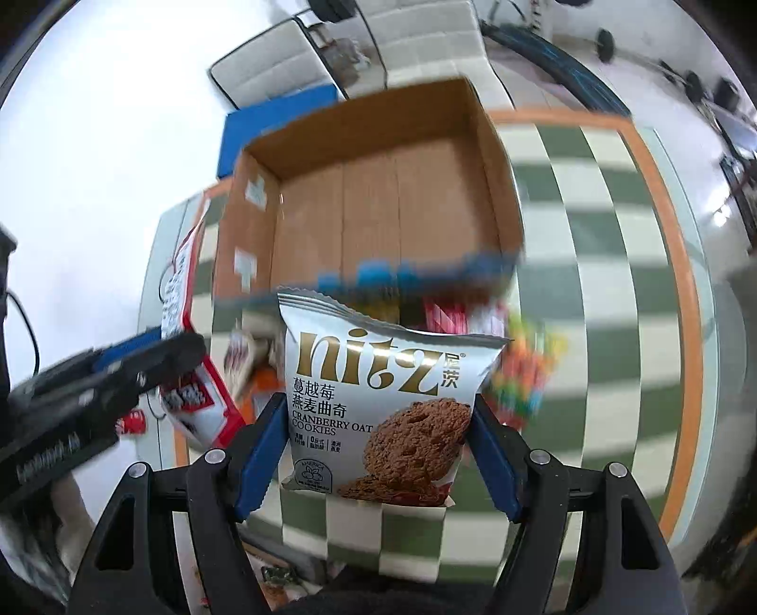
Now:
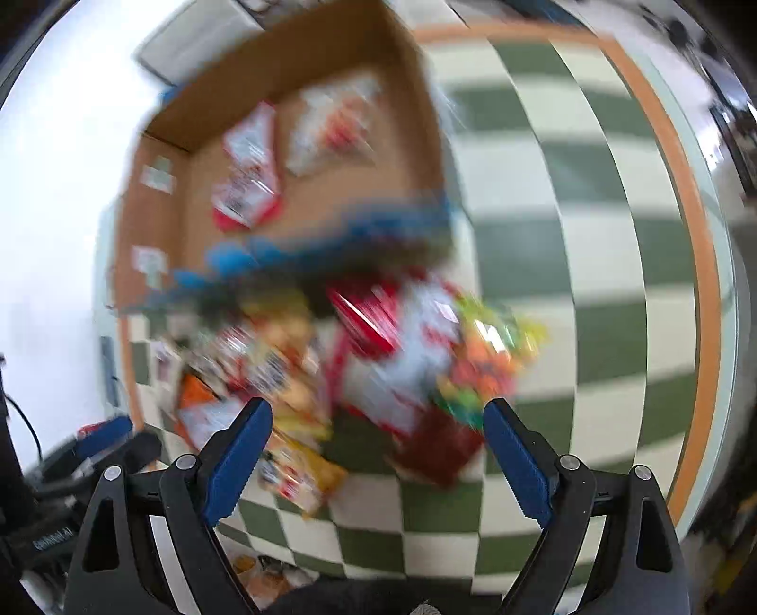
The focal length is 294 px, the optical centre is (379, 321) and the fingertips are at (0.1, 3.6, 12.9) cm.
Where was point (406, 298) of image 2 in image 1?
[471, 314]
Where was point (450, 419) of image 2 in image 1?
[497, 409]
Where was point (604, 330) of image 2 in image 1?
[608, 348]
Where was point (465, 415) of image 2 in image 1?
[509, 405]
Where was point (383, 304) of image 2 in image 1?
[456, 318]
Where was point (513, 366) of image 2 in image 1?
[543, 370]
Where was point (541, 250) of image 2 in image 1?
[563, 286]
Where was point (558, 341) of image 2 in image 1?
[575, 354]
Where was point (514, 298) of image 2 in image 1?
[543, 319]
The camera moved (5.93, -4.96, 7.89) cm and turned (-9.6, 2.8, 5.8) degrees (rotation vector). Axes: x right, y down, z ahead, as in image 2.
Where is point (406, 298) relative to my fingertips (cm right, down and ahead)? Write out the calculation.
In image 1: (471, 314)
Lens distortion: small
Corrected for the turn = (471, 314) rotated by (9.6, -2.8, -5.8) degrees = (453, 256)
Parallax in x = 453 - 406 = 47 px
Pixels from centre = 453 - 379 = 74 px
Depth = (focal length * move right - pixels from centre * move ahead) / parallax = (294 * 5.93 - 74 * 7.89) / 47 = (1743.42 - 583.86) / 47 = 1159.56 / 47 = 24.7 cm
Right of the camera = (x - centre x) * depth / focal length = (406 - 379) * 24.7 / 294 = 2.3 cm
Down from the camera = (y - centre y) * depth / focal length = (298 - 321) * 24.7 / 294 = -1.9 cm
Offset = (right, down, depth) - fingertips = (2.3, -1.9, 24.7) - (0.1, 3.6, 12.9) = (2.2, -5.5, 11.8) cm
Between the fingers? no
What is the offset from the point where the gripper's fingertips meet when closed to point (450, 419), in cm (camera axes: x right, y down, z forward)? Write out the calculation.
In image 1: (497, 409)
Lens distortion: small
Corrected for the turn = (497, 409) rotated by (9.6, -2.8, -5.8) degrees = (483, 346)
Parallax in y = 346 - 419 = -73 px
Pixels from centre = 346 - 321 = 25 px
Depth = (focal length * move down - pixels from centre * move ahead) / parallax = (294 * (-4.96) - 25 * 7.89) / (-73) = (-1458.24 - 197.25) / (-73) = -1655.49 / (-73) = 22.7 cm
Right of the camera: about 5.8 cm
Down from the camera: about 8.1 cm
Offset = (right, down, depth) - fingertips = (5.8, 8.1, 22.7) - (0.1, 3.6, 12.9) = (5.7, 4.5, 9.8) cm
Between the fingers? no
